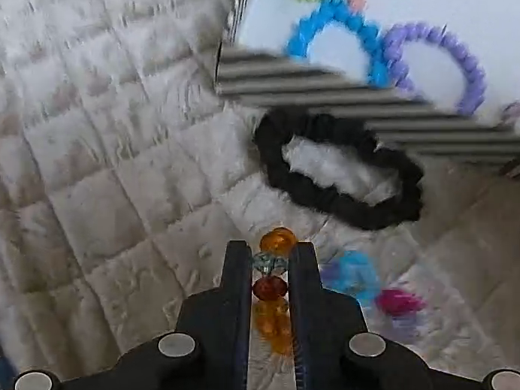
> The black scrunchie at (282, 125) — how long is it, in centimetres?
7.8 cm
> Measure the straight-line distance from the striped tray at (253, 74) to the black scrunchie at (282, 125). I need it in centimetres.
2.5 cm
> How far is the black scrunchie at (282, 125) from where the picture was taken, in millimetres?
197 mm
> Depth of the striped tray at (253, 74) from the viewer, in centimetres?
19.4 cm
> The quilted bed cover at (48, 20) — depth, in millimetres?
220 mm
